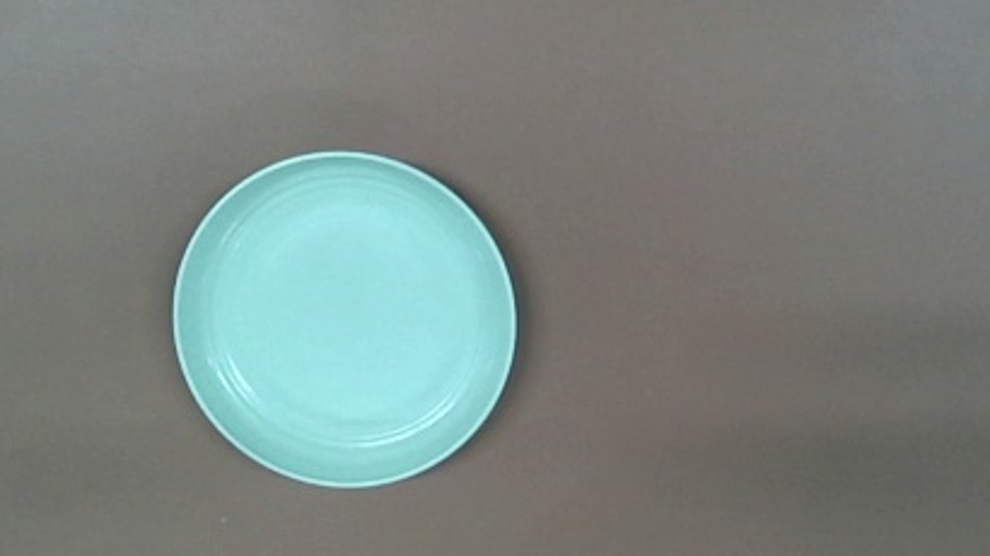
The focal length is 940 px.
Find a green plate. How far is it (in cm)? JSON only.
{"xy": [344, 320], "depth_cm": 56.2}
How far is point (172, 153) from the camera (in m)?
0.555
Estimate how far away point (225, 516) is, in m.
0.588
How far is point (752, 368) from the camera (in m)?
0.565
